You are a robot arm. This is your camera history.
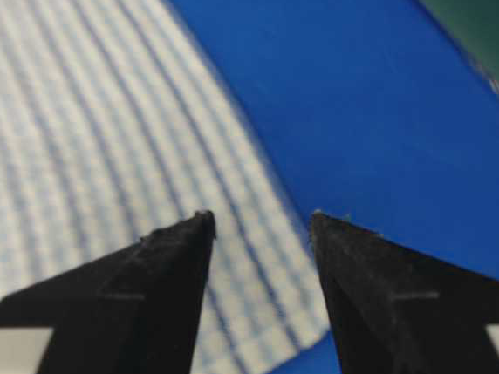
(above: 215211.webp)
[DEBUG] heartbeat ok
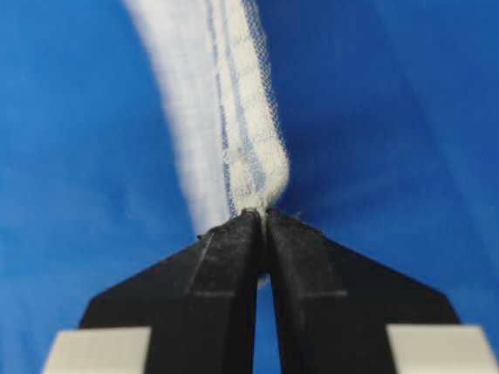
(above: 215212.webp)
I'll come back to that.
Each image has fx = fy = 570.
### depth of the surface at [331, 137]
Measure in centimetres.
33.2

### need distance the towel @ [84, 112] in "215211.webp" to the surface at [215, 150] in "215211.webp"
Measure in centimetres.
8.9

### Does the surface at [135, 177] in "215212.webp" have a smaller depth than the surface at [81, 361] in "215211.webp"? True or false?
false

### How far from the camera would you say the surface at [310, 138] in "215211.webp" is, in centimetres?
33.8

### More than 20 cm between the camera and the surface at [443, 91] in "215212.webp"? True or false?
true

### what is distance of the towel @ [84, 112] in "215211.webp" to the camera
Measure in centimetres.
35.6

